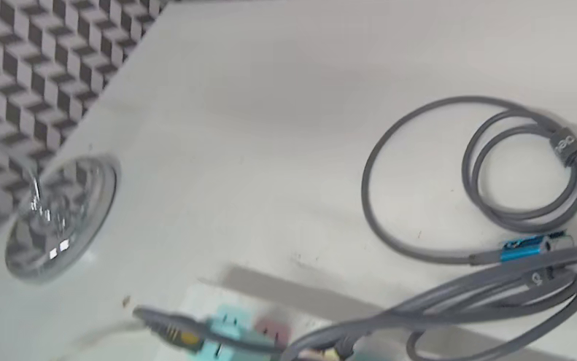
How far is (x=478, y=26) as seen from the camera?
42.9 centimetres

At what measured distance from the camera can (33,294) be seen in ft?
1.90

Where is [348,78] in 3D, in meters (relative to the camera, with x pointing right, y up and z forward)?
(0.064, 0.097, 0.485)

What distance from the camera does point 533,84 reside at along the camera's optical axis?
366 mm

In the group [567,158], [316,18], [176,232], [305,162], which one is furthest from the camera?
[316,18]

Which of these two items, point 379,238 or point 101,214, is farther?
point 101,214

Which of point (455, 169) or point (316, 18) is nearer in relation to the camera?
point (455, 169)

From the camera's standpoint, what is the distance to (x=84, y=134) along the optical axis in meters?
0.73

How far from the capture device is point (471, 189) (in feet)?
1.13

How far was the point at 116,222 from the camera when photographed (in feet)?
1.85

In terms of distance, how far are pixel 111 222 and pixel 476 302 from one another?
40.6cm

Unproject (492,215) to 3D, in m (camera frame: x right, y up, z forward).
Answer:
(0.143, -0.023, 0.326)

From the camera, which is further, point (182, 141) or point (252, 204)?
point (182, 141)

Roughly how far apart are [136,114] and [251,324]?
15.42 inches

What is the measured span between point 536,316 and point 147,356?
308mm

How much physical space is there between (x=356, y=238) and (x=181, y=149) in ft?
0.86

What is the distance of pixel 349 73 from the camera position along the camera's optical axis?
0.49 meters

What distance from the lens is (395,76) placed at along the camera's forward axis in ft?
1.48

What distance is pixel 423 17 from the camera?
47.4cm

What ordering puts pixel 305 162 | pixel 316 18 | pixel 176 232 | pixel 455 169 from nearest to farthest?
pixel 455 169, pixel 305 162, pixel 176 232, pixel 316 18

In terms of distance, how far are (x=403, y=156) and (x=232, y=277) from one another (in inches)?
6.76

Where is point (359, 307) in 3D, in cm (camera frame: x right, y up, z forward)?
(5.3, -8.3, 35.7)

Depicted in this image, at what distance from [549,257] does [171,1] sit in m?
0.74
